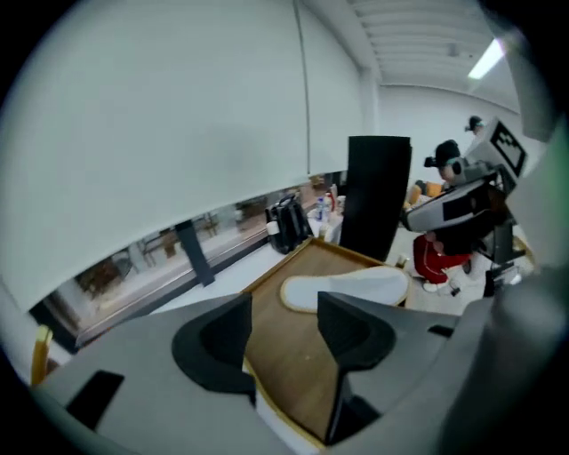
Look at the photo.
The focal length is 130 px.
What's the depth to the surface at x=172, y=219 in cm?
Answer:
Roughly 39.8 centimetres.
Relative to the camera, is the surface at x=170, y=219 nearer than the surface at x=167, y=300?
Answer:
Yes.
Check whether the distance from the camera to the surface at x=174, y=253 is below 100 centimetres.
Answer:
Yes.
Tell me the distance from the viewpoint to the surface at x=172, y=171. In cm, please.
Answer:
Roughly 35.8 centimetres.
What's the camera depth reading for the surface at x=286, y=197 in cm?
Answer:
Roughly 78.5 centimetres.
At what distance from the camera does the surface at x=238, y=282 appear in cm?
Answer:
Roughly 63.9 centimetres.
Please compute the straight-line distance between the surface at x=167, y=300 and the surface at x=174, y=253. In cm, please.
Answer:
Roughly 28.0 centimetres.
